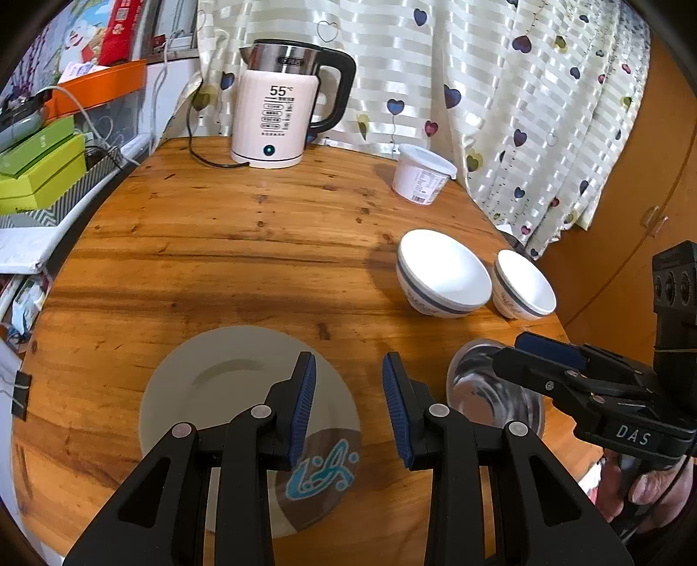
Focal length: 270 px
Query: Depth reading at the lidded white tub near x=421, y=174, in cm? A rough figure will do.
Result: 43 cm
Query: How far does the round wooden desk near x=244, y=244 lie from the point of view of this shot, in cm? A rough figure will do.
Result: 29 cm
Query: Is the electric kettle near x=278, y=117 more than 77 cm from where the picture was taken?
Result: no
Query: Who's farther from the camera here, the point at x=504, y=124 or the heart-print curtain near x=500, y=86?
Result: the point at x=504, y=124
